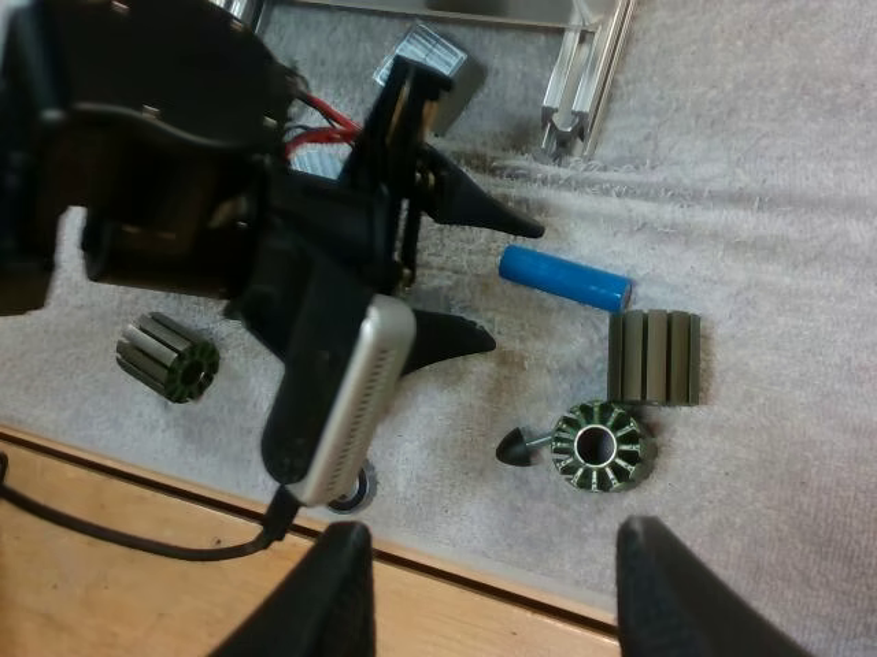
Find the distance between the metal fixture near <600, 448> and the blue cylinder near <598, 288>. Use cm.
My estimate is 8.0 centimeters.
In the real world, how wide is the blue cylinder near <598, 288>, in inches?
My estimate is 0.7 inches.
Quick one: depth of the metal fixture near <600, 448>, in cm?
The camera is 36.4 centimeters from the metal fixture near <600, 448>.
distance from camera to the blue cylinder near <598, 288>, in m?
Its depth is about 0.399 meters.
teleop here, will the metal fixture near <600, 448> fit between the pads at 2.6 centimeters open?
no
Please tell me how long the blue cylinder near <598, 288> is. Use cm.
That's around 6.7 centimeters.
